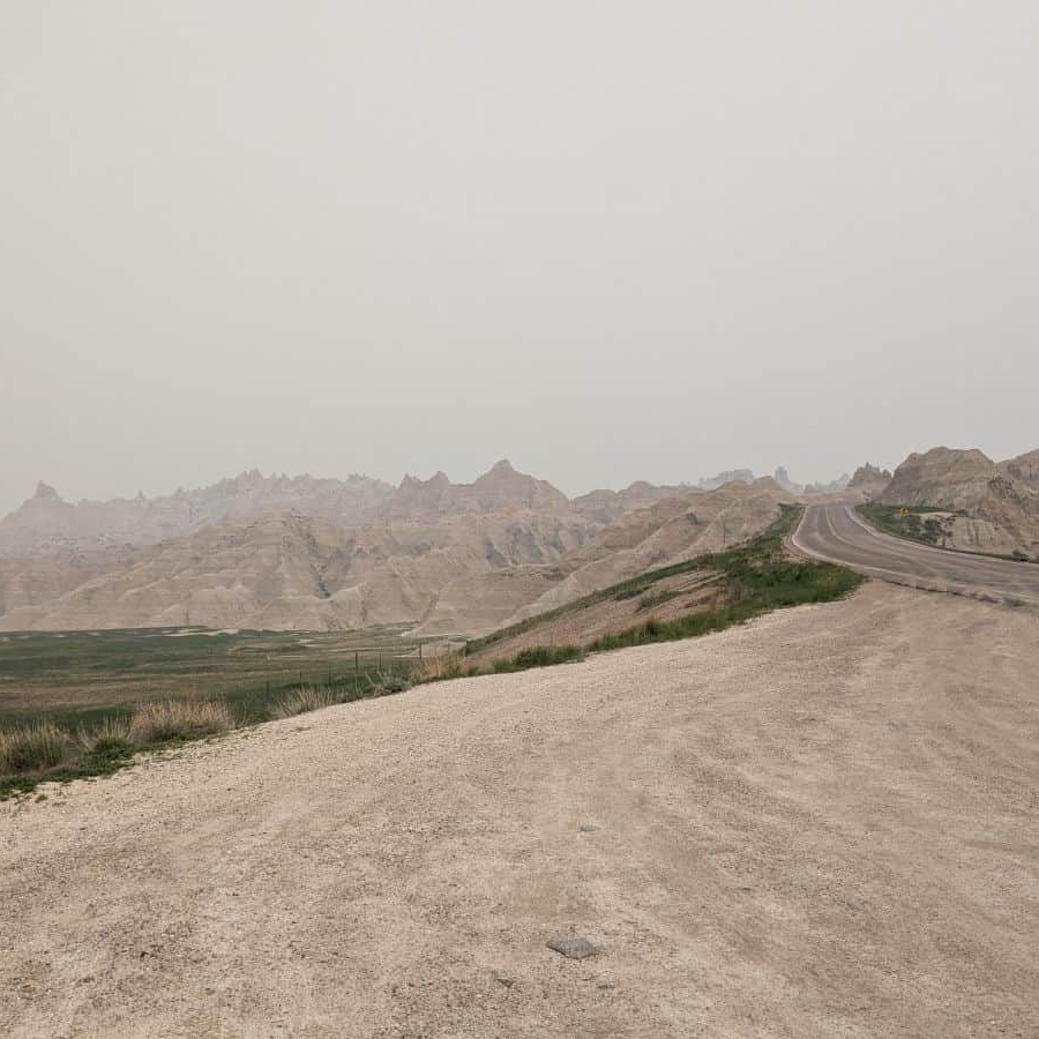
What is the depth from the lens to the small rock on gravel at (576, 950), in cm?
450.8
